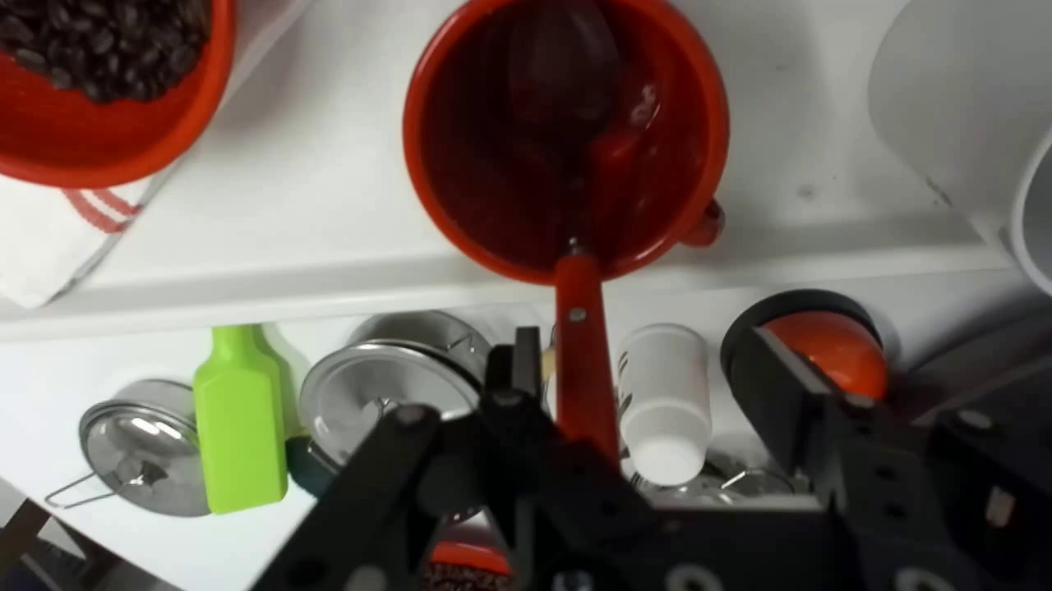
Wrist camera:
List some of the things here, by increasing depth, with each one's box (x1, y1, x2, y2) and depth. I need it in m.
1. red bowl: [0, 0, 237, 189], 0.235 m
2. coffee beans: [0, 0, 211, 103], 0.238 m
3. red and black object: [721, 289, 888, 400], 0.266 m
4. white plastic cup: [617, 324, 712, 486], 0.268 m
5. small metal pot: [299, 311, 491, 465], 0.288 m
6. white towel: [0, 0, 313, 308], 0.312 m
7. green silicone spatula: [193, 325, 288, 513], 0.332 m
8. small metal pot: [45, 380, 210, 516], 0.368 m

